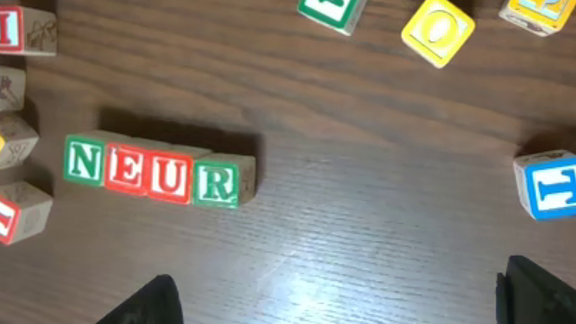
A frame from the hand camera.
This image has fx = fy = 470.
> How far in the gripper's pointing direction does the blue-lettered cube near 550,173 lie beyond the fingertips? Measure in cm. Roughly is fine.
14cm
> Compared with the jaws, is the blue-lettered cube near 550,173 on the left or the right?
Right
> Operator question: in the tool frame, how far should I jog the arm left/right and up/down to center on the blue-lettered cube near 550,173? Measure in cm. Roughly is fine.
12cm to the right / 5cm down
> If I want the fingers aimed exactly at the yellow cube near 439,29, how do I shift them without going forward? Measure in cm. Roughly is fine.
6cm to the right / 2cm up
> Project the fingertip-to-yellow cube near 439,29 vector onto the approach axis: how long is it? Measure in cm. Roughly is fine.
18cm
